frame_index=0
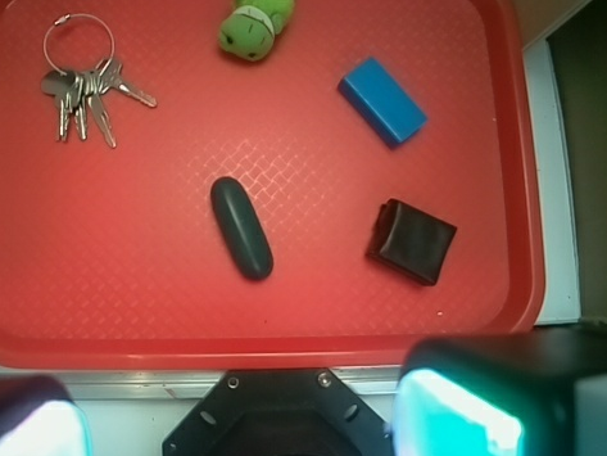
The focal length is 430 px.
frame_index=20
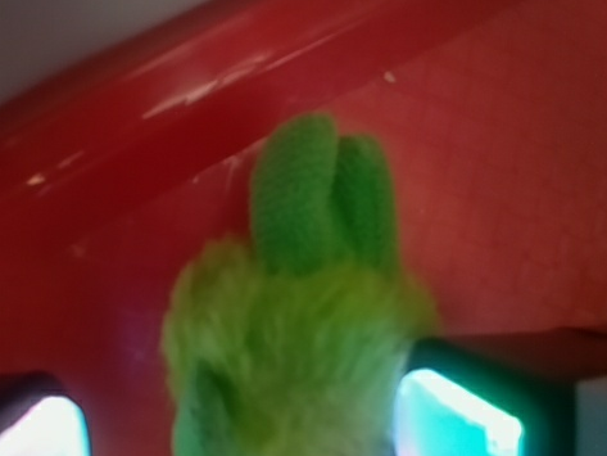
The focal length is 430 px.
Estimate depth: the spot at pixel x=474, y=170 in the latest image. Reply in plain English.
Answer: Around 8.9 cm.
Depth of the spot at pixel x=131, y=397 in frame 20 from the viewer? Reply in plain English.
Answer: Close to 7.5 cm.
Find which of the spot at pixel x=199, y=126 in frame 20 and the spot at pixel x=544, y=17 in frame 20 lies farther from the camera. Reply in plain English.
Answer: My answer is the spot at pixel x=544, y=17 in frame 20.
